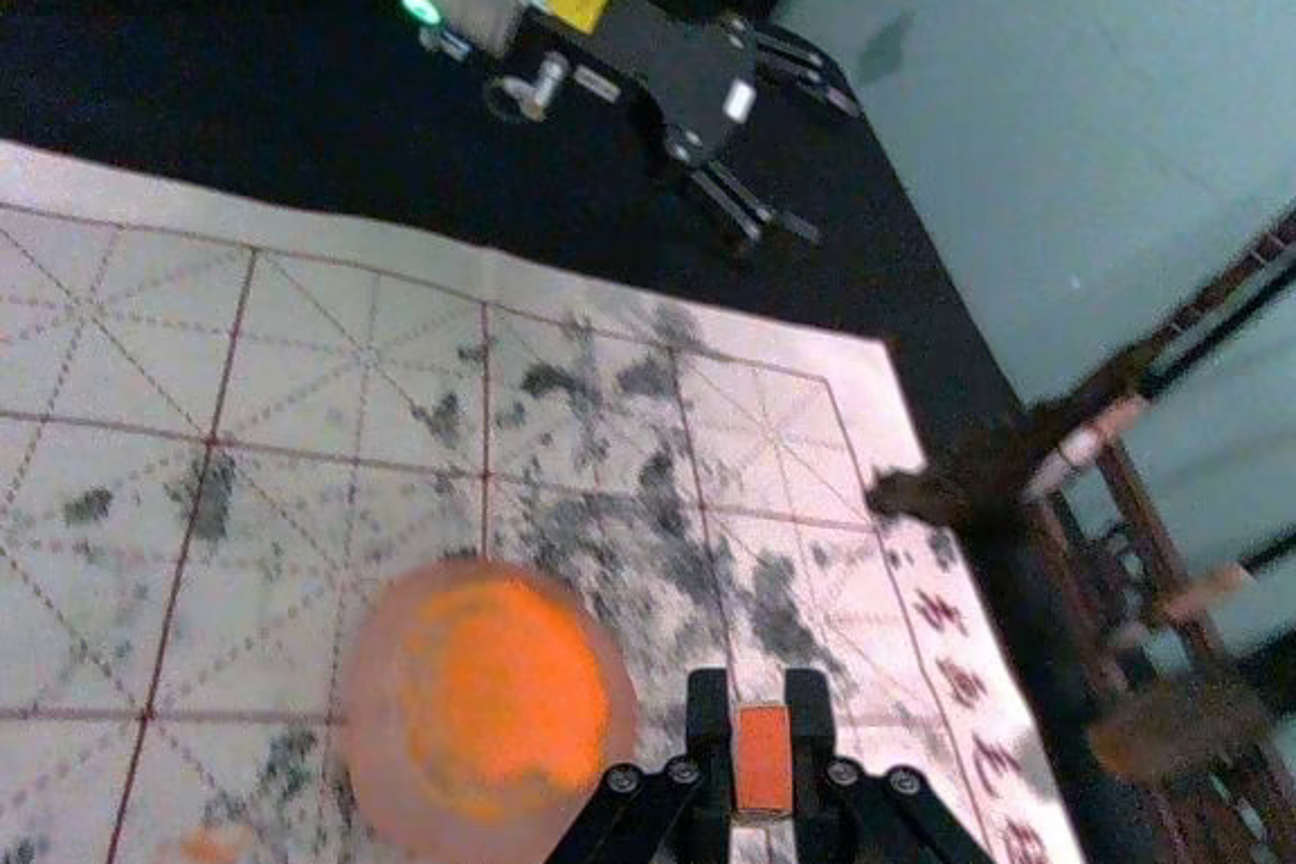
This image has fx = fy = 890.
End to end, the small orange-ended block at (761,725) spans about 1.8 cm.
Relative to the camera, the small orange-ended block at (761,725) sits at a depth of 15.3 cm.
